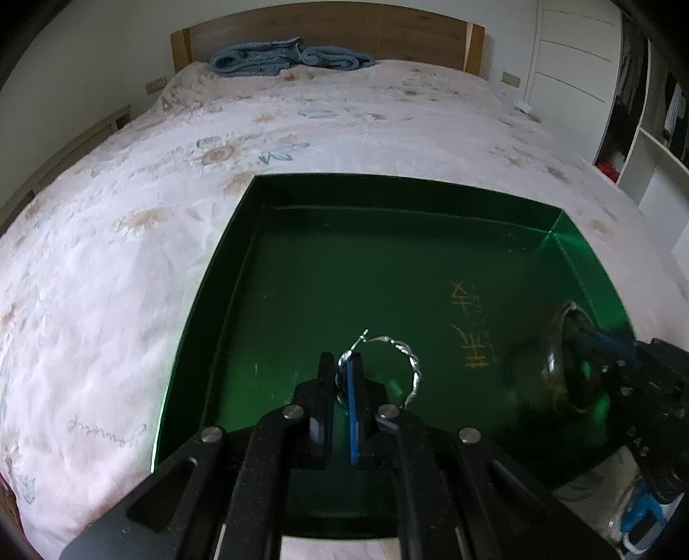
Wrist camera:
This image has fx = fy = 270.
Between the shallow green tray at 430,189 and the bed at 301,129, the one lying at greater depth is the bed.
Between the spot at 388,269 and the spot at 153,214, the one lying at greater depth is the spot at 153,214.
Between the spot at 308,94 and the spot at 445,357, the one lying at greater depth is the spot at 308,94.
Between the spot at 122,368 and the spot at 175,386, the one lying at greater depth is the spot at 122,368.
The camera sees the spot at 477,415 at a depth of 11.2 centimetres.
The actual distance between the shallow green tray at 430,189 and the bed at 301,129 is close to 27.7 centimetres.
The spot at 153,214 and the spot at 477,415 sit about 32.3 centimetres from each other.
